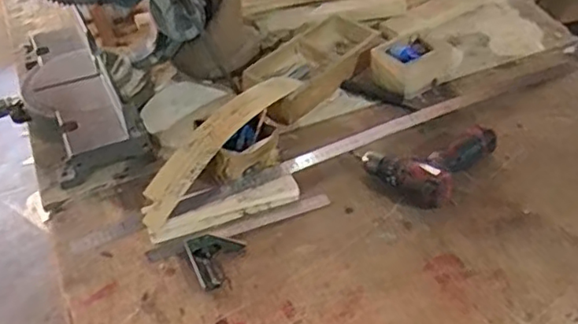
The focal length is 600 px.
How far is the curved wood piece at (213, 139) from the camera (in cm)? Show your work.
Edges: (287, 77), (144, 220)
Physical span ≈ 32.9 cm
Span in the image = √((287 − 144)² + (220 − 77)²) = 202 px
Distance from the camera = focal length × physical span / span in the image = 600 × 32.9 / 202 = 97.7 cm
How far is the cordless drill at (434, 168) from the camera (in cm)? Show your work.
Edges: (364, 169), (497, 138)
Physical span ≈ 21.7 cm
Span in the image = √((497 − 364)² + (169 − 138)²) = 137 px
Distance from the camera = focal length × physical span / span in the image = 600 × 21.7 / 137 = 95.0 cm
